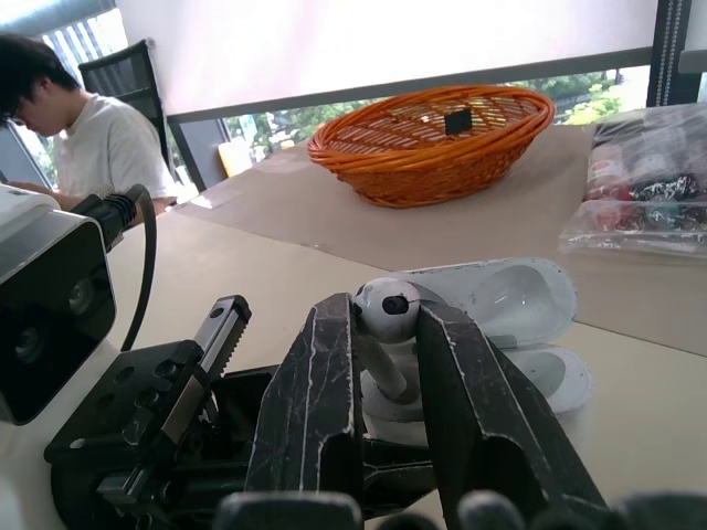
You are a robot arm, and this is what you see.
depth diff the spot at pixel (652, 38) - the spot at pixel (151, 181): -21.4 in
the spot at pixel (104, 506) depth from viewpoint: 4.4 in
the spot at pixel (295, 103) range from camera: 41.6 in
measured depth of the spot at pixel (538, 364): 3.9 in
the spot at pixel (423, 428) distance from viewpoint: 3.9 in
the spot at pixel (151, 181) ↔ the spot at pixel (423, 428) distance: 49.2 in
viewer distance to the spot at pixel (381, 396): 4.2 in
